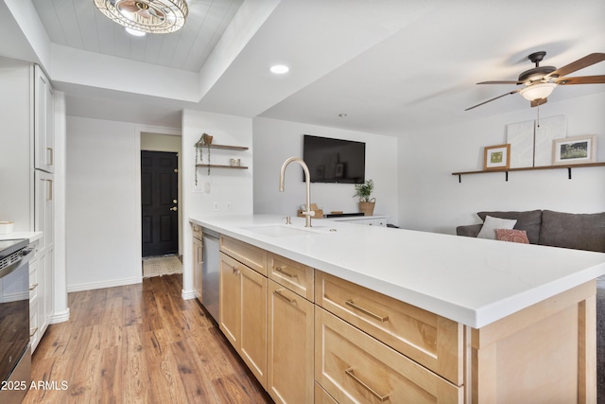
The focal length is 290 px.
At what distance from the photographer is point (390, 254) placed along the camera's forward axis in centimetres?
110

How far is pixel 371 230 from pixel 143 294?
2783mm

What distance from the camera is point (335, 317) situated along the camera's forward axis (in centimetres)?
100

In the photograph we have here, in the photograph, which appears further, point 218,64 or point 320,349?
point 218,64

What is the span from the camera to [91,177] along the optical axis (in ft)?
11.6

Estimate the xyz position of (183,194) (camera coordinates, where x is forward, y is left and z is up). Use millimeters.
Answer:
(3184, 1284, 82)

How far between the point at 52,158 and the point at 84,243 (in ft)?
4.54

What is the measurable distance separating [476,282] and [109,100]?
337 cm

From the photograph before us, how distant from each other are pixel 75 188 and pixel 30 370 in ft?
7.65

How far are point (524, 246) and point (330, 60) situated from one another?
1.58 m

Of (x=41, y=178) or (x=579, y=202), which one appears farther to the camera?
(x=579, y=202)

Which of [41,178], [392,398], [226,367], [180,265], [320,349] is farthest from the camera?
[180,265]

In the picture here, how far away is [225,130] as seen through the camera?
3383 mm

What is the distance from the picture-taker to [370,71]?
270cm

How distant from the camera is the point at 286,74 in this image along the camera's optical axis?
2.26m

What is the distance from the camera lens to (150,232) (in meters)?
5.19

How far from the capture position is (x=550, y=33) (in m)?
2.11

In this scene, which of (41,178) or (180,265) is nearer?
(41,178)

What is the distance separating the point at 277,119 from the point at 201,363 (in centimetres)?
337

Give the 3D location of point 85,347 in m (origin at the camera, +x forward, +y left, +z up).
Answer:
(2.14, 1.58, -1.06)

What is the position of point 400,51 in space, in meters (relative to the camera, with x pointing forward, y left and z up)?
(2.32, -0.77, 1.18)

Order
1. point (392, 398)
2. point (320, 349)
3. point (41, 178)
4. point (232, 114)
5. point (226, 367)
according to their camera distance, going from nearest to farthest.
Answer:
point (392, 398), point (320, 349), point (226, 367), point (41, 178), point (232, 114)

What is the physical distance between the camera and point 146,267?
4.53 metres
